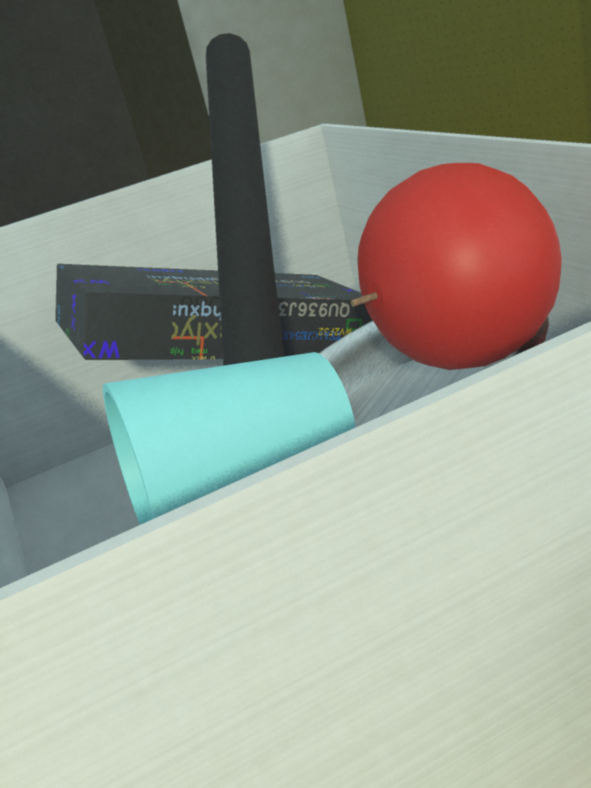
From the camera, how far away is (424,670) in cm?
20.7

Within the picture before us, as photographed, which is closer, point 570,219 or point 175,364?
point 570,219

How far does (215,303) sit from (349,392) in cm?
9.2

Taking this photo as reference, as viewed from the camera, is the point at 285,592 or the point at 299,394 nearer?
the point at 285,592

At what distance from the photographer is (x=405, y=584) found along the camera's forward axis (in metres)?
0.194

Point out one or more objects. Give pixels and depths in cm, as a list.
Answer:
- cup [219,425]: 26.4 cm

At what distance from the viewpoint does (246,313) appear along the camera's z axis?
12.79 inches

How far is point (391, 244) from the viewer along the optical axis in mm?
288

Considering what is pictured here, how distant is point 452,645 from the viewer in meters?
0.208

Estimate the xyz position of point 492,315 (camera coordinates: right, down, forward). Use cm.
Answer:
(6.9, -2.8, 28.1)

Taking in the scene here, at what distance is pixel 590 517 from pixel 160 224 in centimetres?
39.7

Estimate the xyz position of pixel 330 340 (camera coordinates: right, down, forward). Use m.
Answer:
(0.020, -0.031, 0.466)

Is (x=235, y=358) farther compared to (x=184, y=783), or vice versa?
(x=235, y=358)

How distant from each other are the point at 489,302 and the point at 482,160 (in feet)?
0.543

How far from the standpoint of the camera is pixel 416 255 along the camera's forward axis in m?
0.280

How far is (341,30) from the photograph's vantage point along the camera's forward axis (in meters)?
4.190

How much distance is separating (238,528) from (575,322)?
28.1cm

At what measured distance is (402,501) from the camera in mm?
185
